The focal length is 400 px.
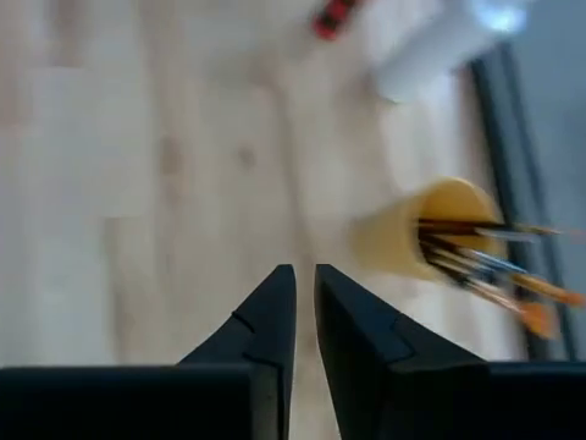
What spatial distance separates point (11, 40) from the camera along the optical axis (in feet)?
1.006

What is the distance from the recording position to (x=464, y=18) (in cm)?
30.4

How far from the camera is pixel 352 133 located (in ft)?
1.318

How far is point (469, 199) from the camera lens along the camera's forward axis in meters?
0.316

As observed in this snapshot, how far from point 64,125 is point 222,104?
0.438 ft

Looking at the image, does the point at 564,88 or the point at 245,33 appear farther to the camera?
the point at 564,88

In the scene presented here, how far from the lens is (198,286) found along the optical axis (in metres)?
0.331

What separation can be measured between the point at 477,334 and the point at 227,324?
41.4cm

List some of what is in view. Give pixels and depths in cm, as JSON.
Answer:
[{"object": "cup", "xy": [436, 238], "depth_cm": 33.2}]

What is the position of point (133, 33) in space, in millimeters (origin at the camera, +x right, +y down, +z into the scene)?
(-141, -164, 341)

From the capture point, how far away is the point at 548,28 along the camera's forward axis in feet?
5.745

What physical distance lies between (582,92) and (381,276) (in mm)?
1897

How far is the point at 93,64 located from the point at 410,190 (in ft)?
1.049

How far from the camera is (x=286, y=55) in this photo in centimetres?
38.8

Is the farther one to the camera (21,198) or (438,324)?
(438,324)

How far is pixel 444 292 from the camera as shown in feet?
1.352

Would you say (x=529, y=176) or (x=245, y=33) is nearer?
(x=245, y=33)

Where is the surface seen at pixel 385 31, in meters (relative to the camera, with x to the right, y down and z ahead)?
(0.100, -0.205, 0.433)
